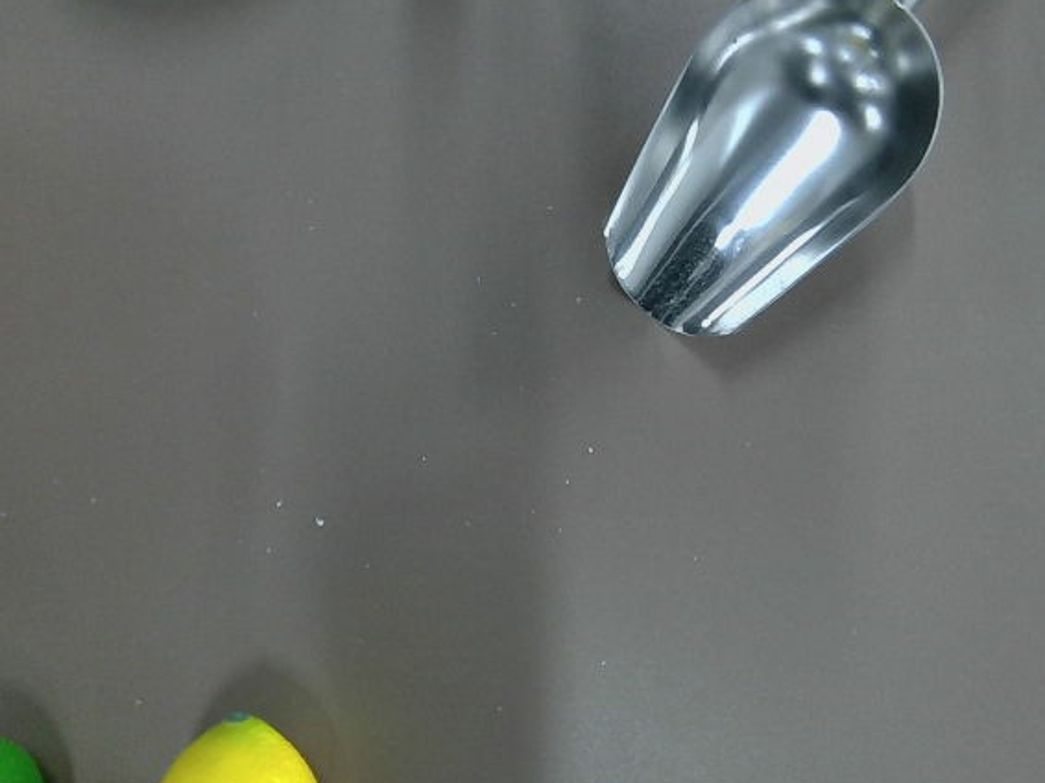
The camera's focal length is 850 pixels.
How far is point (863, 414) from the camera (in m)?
0.351
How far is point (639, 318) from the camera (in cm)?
36.1
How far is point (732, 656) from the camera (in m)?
0.346
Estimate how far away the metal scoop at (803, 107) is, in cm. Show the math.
True size ≈ 9.5 cm
Opposite edges: (719, 23), (893, 198)
Size in pixels = √((893 - 719)² + (198 - 23)²) = 247 px
Distance = focal length × true size / size in pixels = 850 × 9.5 / 247 = 32.7 cm
